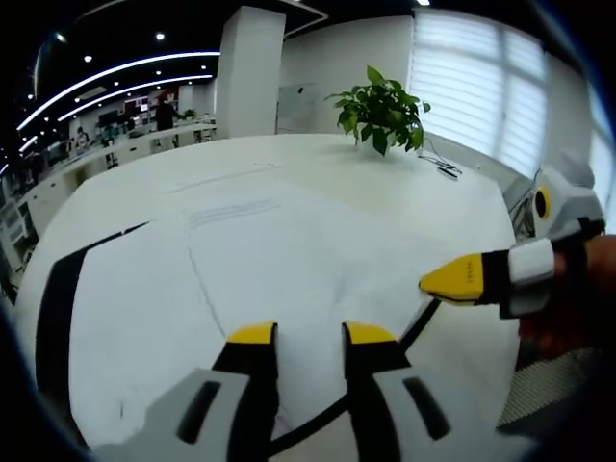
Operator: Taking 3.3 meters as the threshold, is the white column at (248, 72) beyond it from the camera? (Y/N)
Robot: N
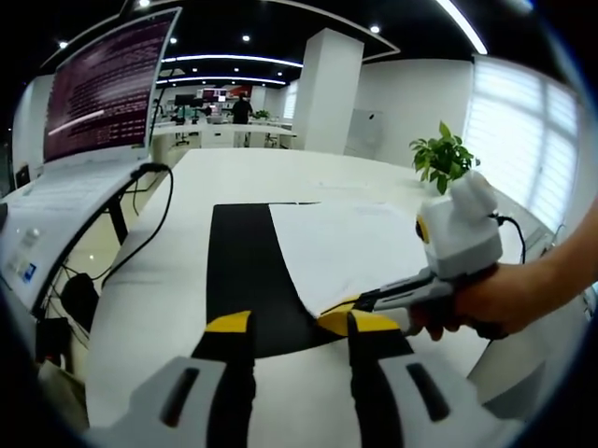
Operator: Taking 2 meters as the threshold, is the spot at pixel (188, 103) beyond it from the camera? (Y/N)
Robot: Y
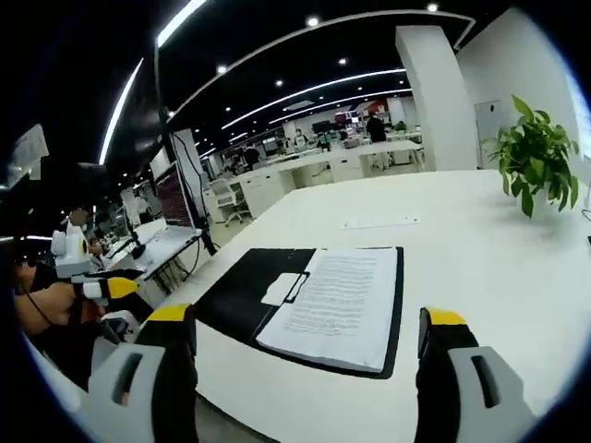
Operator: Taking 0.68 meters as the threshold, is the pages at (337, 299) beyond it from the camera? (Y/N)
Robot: N
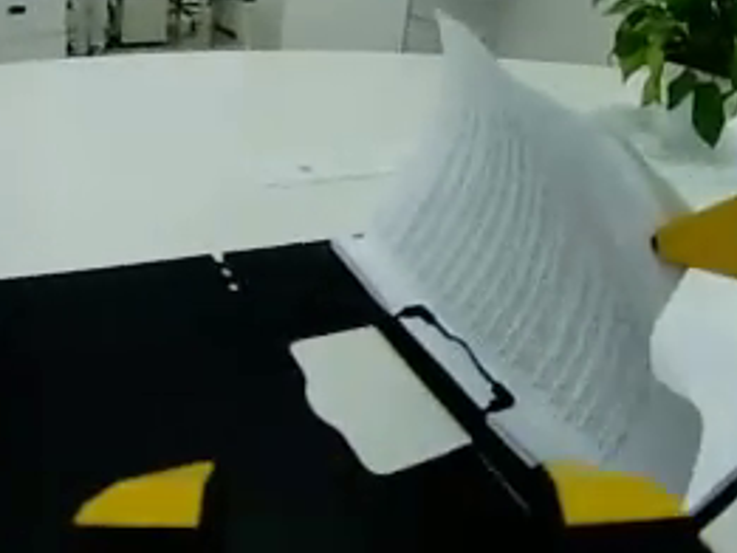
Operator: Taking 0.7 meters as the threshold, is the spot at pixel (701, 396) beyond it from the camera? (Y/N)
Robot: N
